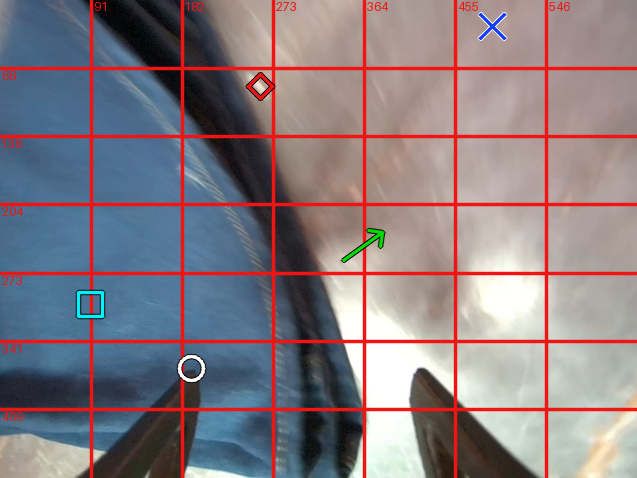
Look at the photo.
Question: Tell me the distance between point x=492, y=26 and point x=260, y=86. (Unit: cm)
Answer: around 9.2 centimeters

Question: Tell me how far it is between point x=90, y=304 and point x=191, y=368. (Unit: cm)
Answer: around 6.7 centimeters

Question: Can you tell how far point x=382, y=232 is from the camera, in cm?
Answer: around 12.0 centimeters

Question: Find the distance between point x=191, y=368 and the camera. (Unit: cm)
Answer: around 14.8 centimeters

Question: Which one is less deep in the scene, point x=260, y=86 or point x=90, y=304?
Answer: point x=260, y=86

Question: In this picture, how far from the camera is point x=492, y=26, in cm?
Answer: around 9.7 centimeters

